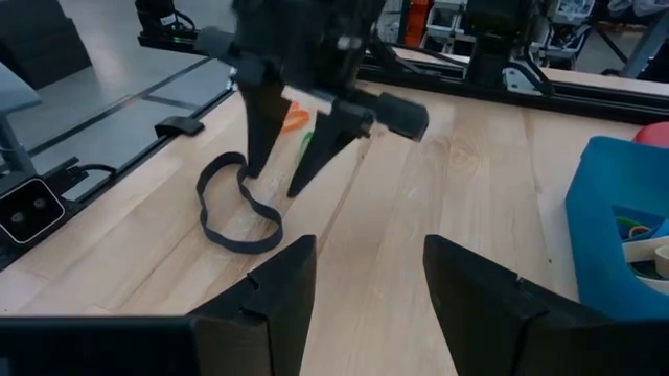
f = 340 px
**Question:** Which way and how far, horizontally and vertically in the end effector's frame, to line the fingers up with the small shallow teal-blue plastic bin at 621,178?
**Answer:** 26.9 cm to the right and 4.9 cm down

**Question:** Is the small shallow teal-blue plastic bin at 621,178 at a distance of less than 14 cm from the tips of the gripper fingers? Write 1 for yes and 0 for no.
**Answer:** 0

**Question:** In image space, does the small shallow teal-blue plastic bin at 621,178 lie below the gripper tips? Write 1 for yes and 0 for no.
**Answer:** 0

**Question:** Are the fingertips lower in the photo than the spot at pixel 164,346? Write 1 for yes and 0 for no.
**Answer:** 0

